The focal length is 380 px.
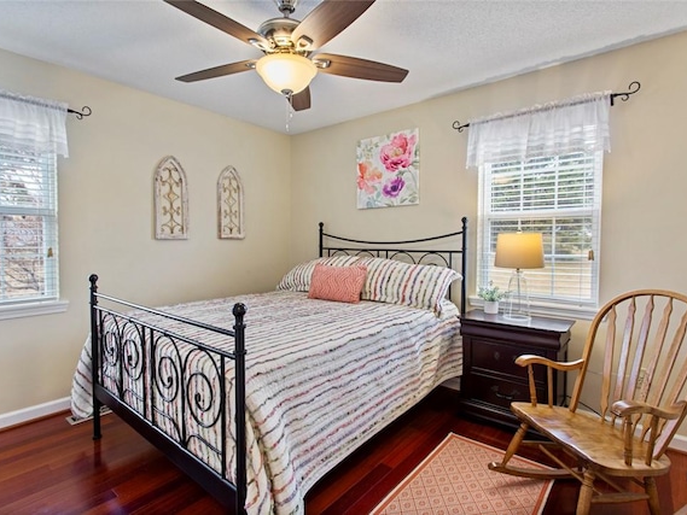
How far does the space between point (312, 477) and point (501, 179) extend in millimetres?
2420

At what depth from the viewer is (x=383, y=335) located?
223cm

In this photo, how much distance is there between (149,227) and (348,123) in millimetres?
2108

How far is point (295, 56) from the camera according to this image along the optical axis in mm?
1798

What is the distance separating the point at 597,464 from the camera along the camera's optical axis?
4.90 feet

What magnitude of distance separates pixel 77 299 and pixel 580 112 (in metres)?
3.73

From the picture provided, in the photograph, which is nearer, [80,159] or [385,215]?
[80,159]

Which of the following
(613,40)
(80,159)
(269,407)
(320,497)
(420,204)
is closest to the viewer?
(269,407)

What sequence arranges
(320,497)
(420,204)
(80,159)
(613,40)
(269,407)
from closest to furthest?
(269,407), (320,497), (613,40), (80,159), (420,204)

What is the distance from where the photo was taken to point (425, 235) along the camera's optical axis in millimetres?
3359

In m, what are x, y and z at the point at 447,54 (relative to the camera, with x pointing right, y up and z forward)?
(0.68, 1.32, 2.50)

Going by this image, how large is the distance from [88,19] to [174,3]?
1.07 metres

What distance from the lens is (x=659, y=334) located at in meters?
1.81

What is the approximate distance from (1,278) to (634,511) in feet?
12.5

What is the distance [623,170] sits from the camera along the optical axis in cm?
243

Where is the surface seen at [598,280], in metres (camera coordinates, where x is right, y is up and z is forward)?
(1.69, -0.15, 2.54)

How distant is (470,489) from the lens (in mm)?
1934

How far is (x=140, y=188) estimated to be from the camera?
3117mm

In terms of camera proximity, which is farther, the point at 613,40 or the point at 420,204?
the point at 420,204

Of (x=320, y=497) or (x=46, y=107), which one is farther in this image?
(x=46, y=107)

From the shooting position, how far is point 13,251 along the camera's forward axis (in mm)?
2523

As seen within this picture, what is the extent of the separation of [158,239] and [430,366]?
242cm

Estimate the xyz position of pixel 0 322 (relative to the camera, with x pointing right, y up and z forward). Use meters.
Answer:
(-2.23, -0.42, 2.47)
